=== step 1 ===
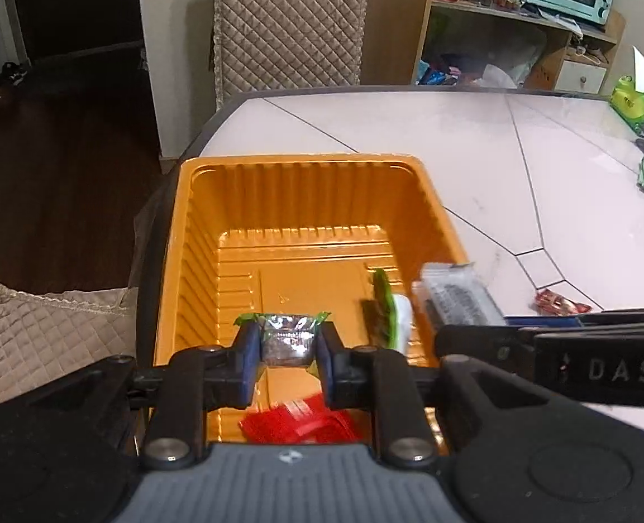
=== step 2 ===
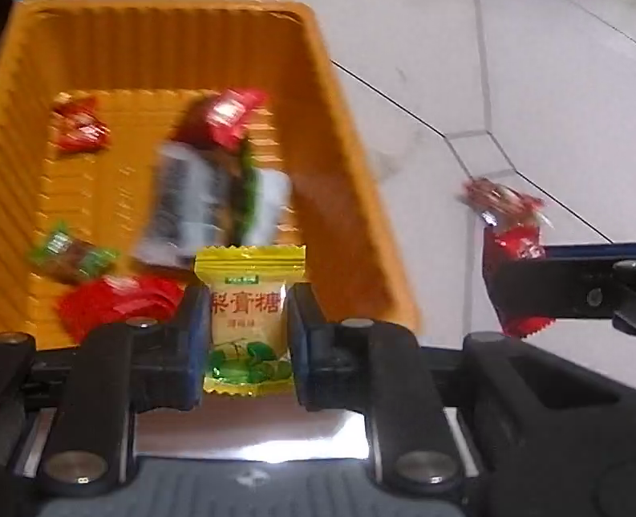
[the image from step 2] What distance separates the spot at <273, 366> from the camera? 153 mm
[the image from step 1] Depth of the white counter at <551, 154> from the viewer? 539 mm
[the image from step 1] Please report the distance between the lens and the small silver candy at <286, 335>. 143 mm
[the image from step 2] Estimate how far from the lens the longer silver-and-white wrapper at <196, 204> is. 333 mm
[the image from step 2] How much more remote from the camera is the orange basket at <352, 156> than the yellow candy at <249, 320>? 168 mm
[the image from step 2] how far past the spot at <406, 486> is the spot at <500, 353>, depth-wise 34 mm
